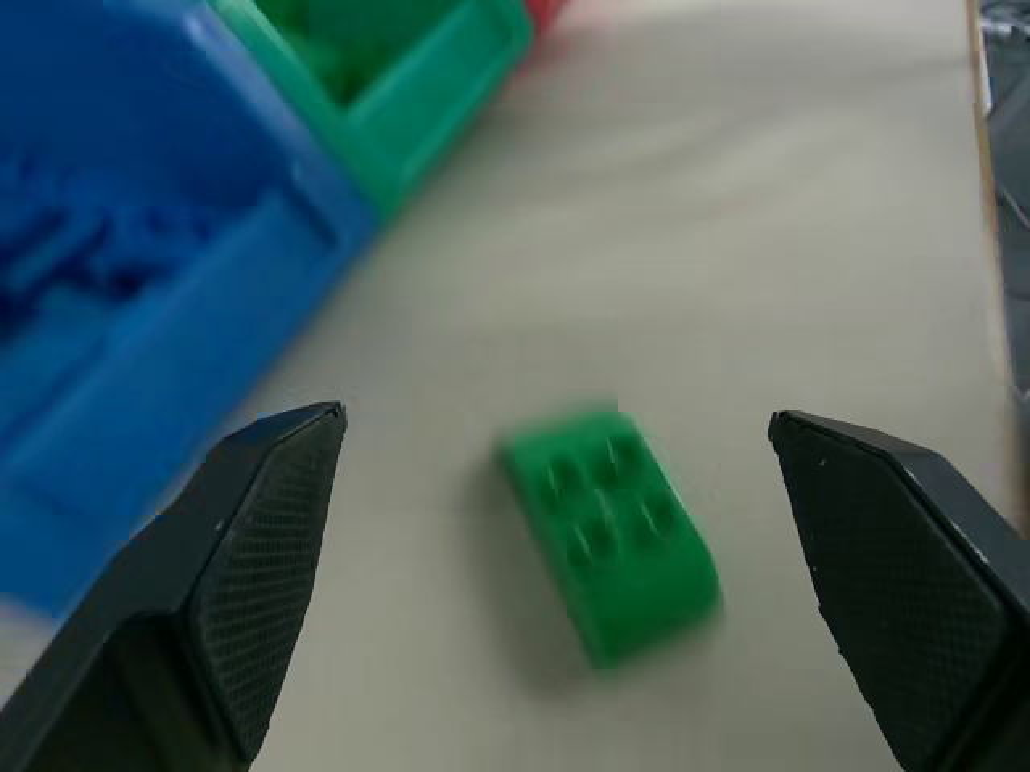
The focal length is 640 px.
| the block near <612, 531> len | 2.3 inches. |
